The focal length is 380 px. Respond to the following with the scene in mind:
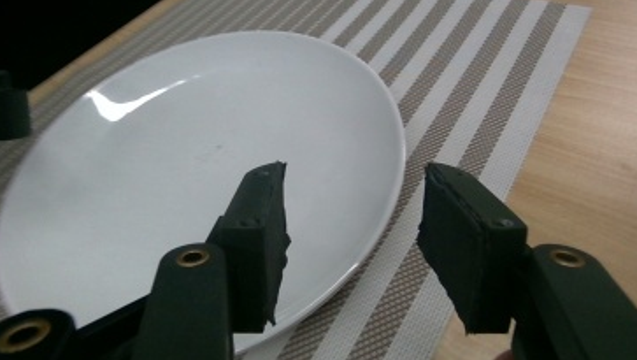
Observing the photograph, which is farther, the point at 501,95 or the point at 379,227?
the point at 501,95

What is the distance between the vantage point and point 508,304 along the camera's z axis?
75mm

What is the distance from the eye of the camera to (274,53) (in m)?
0.237

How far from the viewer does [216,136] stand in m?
0.215

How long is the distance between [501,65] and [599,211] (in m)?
0.102

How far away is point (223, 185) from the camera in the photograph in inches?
7.63

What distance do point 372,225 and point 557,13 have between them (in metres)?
0.204

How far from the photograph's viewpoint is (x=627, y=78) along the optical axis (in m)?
0.201

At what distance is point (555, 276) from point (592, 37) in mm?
226

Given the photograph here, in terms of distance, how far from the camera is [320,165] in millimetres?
191

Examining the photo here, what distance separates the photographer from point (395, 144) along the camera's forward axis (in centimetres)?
17.4

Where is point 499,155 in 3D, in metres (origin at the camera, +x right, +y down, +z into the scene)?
(0.088, -0.012, 0.184)

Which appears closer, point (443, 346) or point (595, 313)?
point (595, 313)

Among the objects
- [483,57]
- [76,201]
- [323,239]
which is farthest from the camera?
[483,57]

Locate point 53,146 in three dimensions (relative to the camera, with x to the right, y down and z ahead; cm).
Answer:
(-14.8, -1.9, 21.3)

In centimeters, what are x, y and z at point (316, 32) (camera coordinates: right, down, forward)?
(-0.1, -10.5, 26.9)

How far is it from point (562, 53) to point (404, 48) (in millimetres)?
92

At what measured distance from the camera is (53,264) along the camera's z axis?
0.568ft

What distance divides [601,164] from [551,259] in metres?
0.139

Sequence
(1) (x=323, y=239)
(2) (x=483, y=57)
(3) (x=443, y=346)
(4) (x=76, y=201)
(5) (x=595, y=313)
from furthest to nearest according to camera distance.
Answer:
(2) (x=483, y=57) → (4) (x=76, y=201) → (1) (x=323, y=239) → (3) (x=443, y=346) → (5) (x=595, y=313)

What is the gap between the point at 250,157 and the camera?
0.202 metres

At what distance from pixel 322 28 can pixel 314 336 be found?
0.682 ft

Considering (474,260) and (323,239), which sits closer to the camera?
(474,260)
